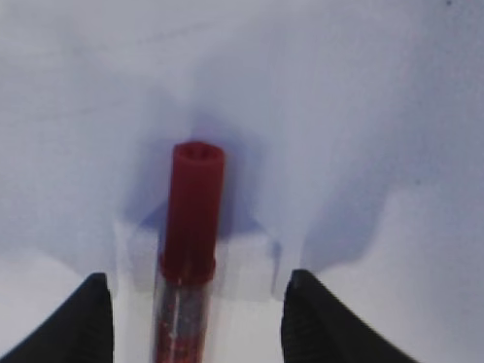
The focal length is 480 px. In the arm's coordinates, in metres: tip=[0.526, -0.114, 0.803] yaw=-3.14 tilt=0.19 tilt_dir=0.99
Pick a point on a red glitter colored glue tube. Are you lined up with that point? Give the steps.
Red glitter colored glue tube: pixel (186, 302)
Going straight down, the gripper lands at: (194, 285)
Gap right in the picture ≈ -0.001 m
Gap up in the picture ≈ 0.000 m
Picture right, in the arm's axes = (cos(yaw), sin(yaw)) = (cos(-3.14), sin(-3.14)) = (-1.000, -0.002)
Picture up, in the arm's axes = (-sin(yaw), cos(yaw)) = (0.002, -1.000)
Move = gap right × picture right + gap up × picture up = -0.001 × (-1.000, -0.002) + 0.000 × (0.002, -1.000) = (0.001, 0.000) m
Target = tip + move = (0.526, -0.114) + (0.001, 0.000) = (0.527, -0.114) m
Length of the move = √(0.001² + 0.000²) = 0.001 m
Lined up (within 0.02 m)? 0.001 < 0.02, so yes
